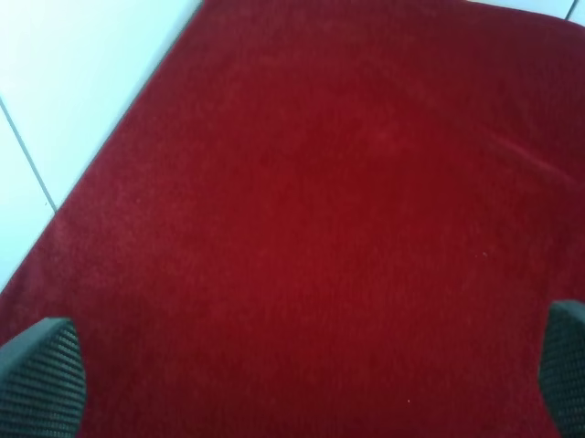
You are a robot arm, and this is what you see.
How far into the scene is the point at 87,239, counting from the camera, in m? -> 0.409 m
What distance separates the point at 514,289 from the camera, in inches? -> 16.2 in
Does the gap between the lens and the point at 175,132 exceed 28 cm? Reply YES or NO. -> YES
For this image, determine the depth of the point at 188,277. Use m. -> 0.398 m
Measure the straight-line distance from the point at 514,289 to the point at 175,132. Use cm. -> 29.5 cm
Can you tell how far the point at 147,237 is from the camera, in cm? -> 41.4 cm
